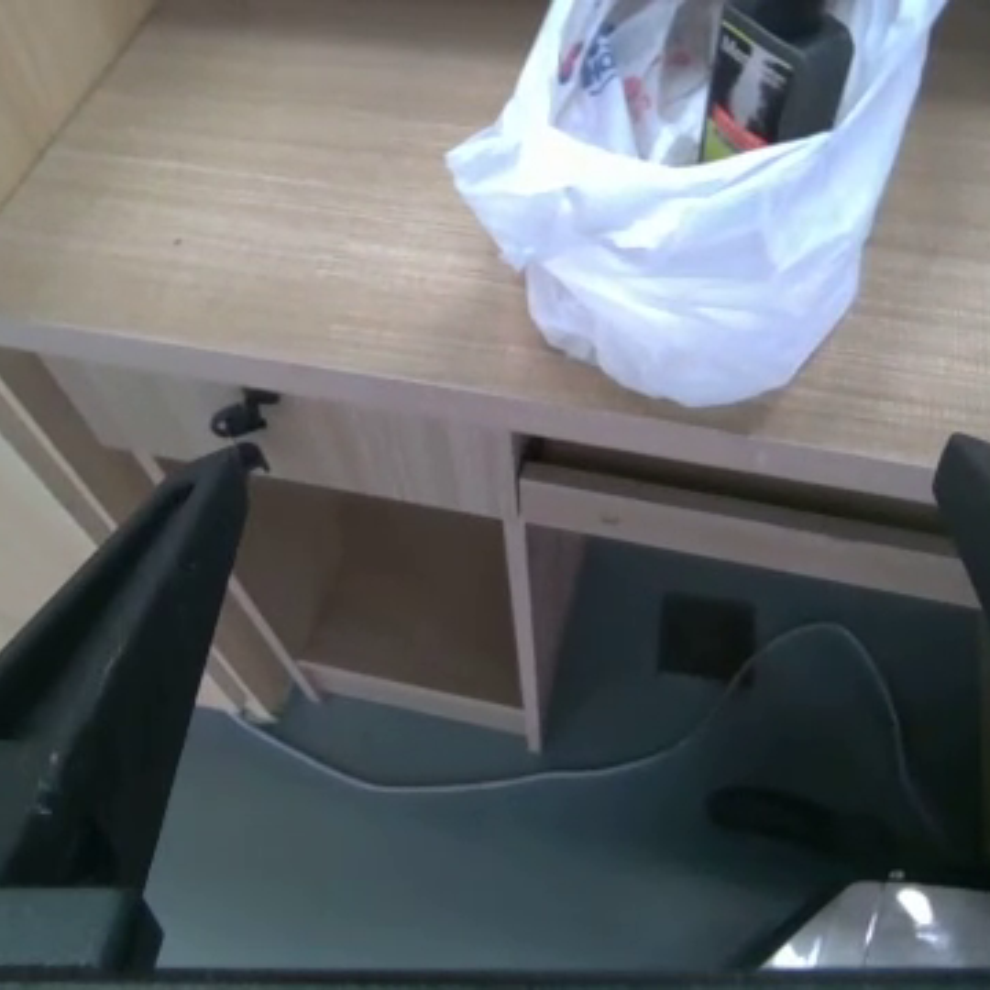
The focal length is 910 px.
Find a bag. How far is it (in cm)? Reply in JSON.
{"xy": [708, 180], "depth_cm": 32.5}
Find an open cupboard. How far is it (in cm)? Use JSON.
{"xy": [394, 606], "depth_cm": 99.9}
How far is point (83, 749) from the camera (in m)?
0.082
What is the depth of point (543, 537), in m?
0.666
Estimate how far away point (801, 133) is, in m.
0.433
